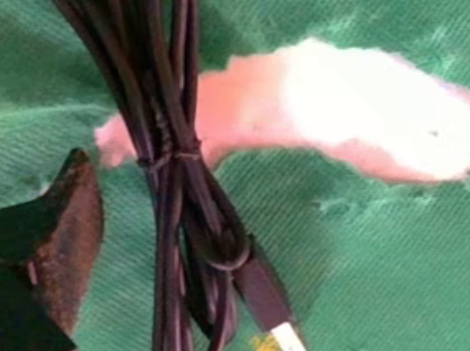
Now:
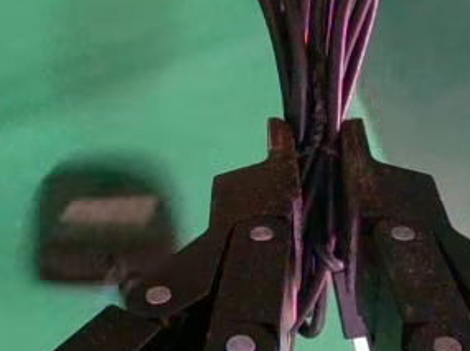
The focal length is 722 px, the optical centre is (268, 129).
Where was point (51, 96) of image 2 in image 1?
out of view
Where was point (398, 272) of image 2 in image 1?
on the gripper
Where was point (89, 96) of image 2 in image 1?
out of view
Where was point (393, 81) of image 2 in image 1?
out of view
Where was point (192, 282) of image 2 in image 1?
on the gripper
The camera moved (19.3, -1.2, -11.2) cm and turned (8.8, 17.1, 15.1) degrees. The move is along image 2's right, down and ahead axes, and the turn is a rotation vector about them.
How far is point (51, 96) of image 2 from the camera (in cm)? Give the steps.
Same point in image 1: out of view, so can't triangulate
Depth by eye ≈ 34.7 cm
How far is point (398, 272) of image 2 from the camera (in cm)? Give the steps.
Same point in image 1: it moves with the camera, so can't triangulate
Depth by eye ≈ 10.2 cm
